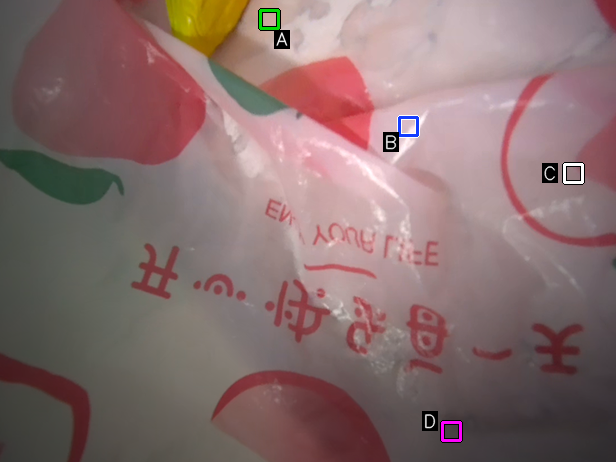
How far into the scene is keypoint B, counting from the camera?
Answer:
Roughly 12.2 centimeters
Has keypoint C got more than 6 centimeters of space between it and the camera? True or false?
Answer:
True
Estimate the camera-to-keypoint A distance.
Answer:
Roughly 14.2 centimeters
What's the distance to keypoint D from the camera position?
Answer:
Roughly 10.8 centimeters
